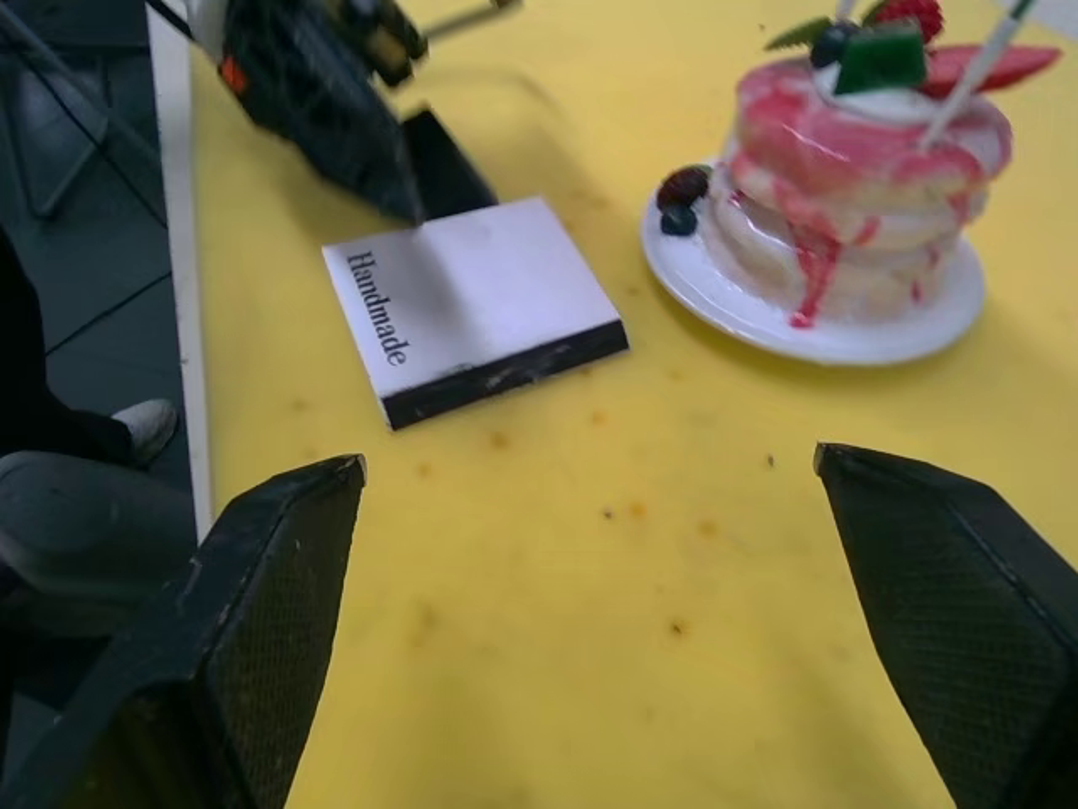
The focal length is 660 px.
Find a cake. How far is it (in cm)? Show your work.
Location: (832, 214)
Edge pixels: (737, 102), (978, 213)
Span in pixels = sqrt((978 - 737)^2 + (213 - 102)^2) = 265 px
Actual span: about 7.8 cm
Depth = focal length * actual span / span in pixels = 660 * 7.8 / 265 = 19.4 cm
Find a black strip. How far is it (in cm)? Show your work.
Location: (529, 366)
Edge pixels: (386, 414), (625, 333)
Span in pixels = sqrt((625 - 386)^2 + (414 - 333)^2) = 252 px
Actual span: about 8.2 cm
Depth = focal length * actual span / span in pixels = 660 * 8.2 / 252 = 21.5 cm
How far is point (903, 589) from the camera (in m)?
0.082
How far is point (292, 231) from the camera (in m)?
0.251
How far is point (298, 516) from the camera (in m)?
0.077
